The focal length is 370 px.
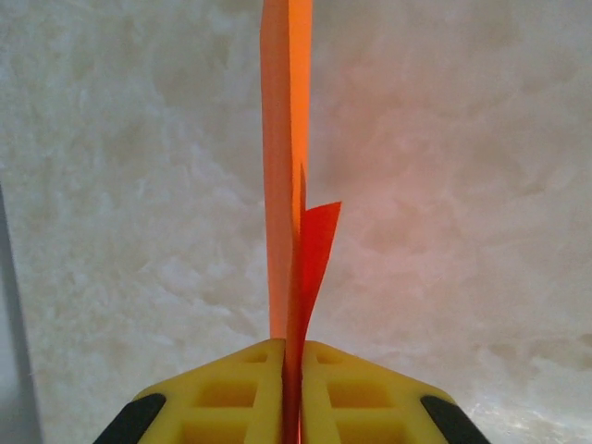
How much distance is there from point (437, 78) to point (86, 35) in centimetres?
28.8

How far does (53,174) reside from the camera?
0.347 meters

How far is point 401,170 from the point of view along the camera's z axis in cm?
18.7

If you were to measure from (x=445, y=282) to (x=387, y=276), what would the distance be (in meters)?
0.029

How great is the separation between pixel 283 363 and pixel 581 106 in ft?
0.528

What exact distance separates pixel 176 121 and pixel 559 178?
0.231 m

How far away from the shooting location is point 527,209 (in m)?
0.161

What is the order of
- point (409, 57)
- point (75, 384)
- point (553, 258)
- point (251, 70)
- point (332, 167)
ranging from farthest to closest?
point (75, 384) → point (251, 70) → point (332, 167) → point (409, 57) → point (553, 258)

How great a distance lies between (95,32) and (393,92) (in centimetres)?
25.7

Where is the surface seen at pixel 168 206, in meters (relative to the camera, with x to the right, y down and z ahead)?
(-0.091, -0.014, 0.272)

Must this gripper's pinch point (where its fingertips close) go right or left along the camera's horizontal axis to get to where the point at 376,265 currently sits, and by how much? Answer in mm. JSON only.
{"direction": "right", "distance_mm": 46}

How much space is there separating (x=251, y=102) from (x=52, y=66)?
0.231 m

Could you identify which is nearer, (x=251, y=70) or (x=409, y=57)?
(x=409, y=57)

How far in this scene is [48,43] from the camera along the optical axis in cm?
33.1

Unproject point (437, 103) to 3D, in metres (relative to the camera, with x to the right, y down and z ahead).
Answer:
(0.072, -0.059, 0.175)

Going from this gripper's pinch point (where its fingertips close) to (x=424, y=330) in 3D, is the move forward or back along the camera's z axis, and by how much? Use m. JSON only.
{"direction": "forward", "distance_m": 0.094}

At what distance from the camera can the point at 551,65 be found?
15.2cm

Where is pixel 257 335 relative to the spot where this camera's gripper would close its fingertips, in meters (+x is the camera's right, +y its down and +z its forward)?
(-0.022, 0.039, 0.148)

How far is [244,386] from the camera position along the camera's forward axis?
0.071 meters

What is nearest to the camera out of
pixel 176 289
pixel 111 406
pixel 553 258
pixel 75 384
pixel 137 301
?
pixel 553 258

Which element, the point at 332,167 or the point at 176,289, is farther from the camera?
the point at 176,289

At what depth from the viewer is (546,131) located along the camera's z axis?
155mm

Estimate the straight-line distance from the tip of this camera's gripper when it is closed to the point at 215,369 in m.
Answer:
0.026

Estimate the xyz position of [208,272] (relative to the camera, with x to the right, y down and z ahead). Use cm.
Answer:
(-5.8, 3.3, 25.8)

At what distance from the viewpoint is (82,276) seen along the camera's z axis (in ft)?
1.105

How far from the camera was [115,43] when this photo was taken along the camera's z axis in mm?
286

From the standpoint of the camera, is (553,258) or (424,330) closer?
(553,258)
